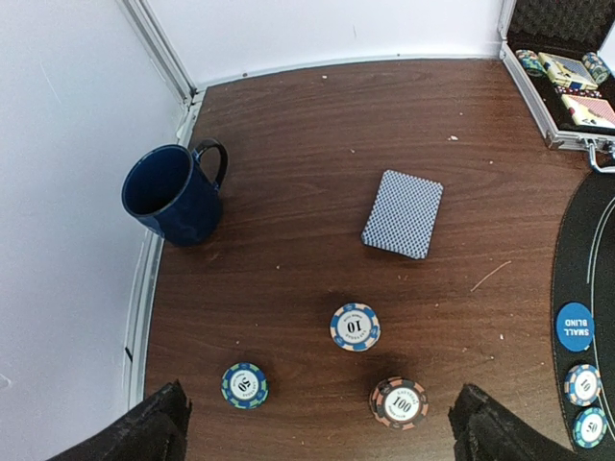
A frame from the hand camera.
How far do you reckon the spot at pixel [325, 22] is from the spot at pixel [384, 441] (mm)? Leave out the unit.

538

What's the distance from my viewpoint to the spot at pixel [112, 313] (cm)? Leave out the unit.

35.3

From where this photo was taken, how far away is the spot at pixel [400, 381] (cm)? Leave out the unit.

22.6

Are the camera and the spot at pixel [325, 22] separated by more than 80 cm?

No.

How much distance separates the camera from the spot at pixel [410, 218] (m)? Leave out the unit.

0.306

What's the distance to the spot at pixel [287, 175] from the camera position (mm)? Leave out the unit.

375

